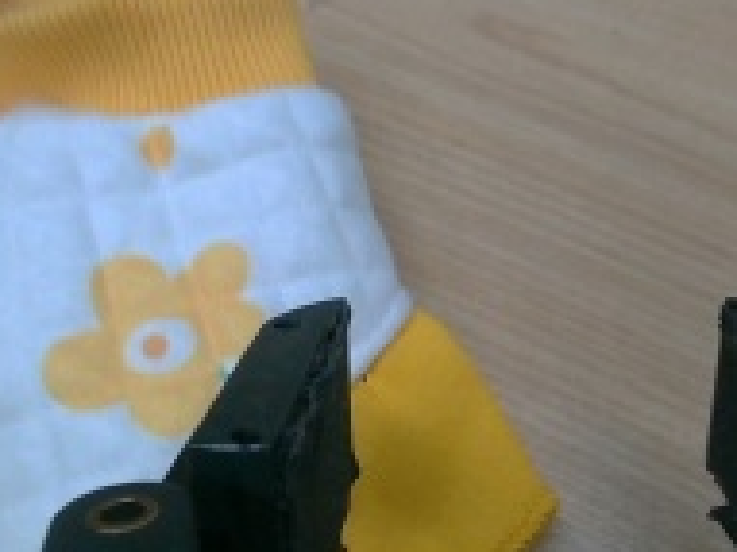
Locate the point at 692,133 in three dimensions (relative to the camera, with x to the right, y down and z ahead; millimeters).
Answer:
(61, -27, 153)

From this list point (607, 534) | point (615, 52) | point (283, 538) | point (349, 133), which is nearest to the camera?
point (283, 538)

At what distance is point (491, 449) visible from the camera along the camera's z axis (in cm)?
11.9

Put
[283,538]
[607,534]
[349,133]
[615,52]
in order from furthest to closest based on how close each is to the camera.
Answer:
[615,52] → [349,133] → [607,534] → [283,538]

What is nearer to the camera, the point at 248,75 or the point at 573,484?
the point at 573,484

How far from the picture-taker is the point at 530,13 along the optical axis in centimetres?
17.7

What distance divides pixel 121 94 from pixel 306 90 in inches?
1.26

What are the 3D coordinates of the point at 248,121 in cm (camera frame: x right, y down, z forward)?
(-1.9, -2.6, 14.4)

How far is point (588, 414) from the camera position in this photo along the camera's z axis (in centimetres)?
12.5

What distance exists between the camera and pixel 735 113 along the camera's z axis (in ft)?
0.508

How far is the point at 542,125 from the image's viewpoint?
6.25 inches

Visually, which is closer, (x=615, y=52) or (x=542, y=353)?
(x=542, y=353)

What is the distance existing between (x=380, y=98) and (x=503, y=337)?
5.9 centimetres

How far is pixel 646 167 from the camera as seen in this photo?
150 millimetres

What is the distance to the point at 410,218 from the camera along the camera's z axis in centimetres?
15.0

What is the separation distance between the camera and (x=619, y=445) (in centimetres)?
12.1

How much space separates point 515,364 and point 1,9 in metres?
0.112

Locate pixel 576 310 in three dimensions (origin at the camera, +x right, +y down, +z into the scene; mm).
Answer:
(35, 6, 135)

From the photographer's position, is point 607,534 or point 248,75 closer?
point 607,534

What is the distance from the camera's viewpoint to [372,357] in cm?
11.7

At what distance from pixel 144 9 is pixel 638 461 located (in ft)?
0.360
